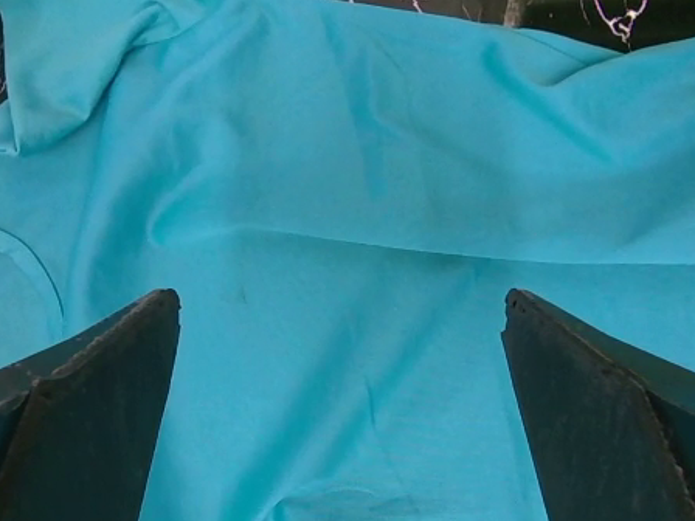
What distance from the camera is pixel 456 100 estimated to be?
322 mm

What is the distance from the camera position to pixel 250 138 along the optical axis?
33.6 cm

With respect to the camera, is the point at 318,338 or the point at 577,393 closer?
the point at 577,393

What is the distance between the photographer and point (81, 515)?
9.8 cm

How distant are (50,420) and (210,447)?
0.854ft

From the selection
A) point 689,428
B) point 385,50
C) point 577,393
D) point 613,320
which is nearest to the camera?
point 689,428

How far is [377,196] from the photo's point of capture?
32.3 cm

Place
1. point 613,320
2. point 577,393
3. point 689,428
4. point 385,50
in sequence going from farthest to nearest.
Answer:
point 385,50
point 613,320
point 577,393
point 689,428

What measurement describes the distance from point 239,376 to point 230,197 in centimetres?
9.8

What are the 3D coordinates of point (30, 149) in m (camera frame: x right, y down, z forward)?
(-0.180, -0.063, 0.338)

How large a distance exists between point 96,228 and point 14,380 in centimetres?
25.8

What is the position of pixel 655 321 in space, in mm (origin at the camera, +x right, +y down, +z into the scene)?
(153, 30, 303)

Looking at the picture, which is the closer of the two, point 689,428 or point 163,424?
point 689,428

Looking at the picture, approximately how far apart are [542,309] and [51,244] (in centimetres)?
31.5

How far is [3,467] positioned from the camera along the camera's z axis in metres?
0.076

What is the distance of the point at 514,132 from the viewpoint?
0.317 meters

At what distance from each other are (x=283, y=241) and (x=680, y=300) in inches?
8.07

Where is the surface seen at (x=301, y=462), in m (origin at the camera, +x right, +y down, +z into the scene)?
(-0.024, 0.105, 0.323)

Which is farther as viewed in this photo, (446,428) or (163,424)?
(163,424)

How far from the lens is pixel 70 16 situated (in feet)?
1.160

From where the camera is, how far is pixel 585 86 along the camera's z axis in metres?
0.298

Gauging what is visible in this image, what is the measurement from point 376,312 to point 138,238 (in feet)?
0.458

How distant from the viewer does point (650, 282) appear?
0.304m
